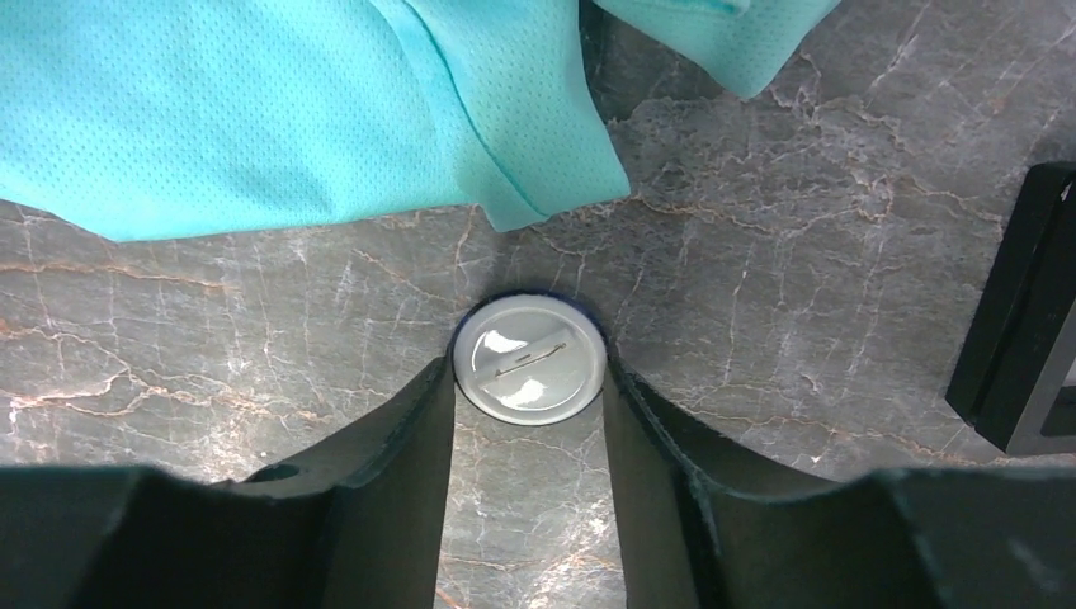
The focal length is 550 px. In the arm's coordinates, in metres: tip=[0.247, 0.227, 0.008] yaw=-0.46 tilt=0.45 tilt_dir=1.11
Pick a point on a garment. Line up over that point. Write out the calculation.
Garment: at (207, 117)
Spot straight below the gripper: (529, 368)
Error right in the picture ~ -0.066 m
Error up in the picture ~ 0.066 m
Picture right, in the arm's axes = (cos(yaw), sin(yaw)) = (cos(-0.46), sin(-0.46)) = (0.896, -0.444)
Picture up, in the arm's axes = (-sin(yaw), cos(yaw)) = (0.444, 0.896)
Move = error right * picture right + error up * picture up = -0.066 * (0.896, -0.444) + 0.066 * (0.444, 0.896) = (-0.030, 0.088) m
Target = tip + move = (0.247, 0.227) + (-0.030, 0.088) = (0.217, 0.315) m
Distance to move = sqrt((-0.030)**2 + 0.088**2) = 0.093 m
Already lined up (within 0.02 m)? 0.093 >= 0.02, so no
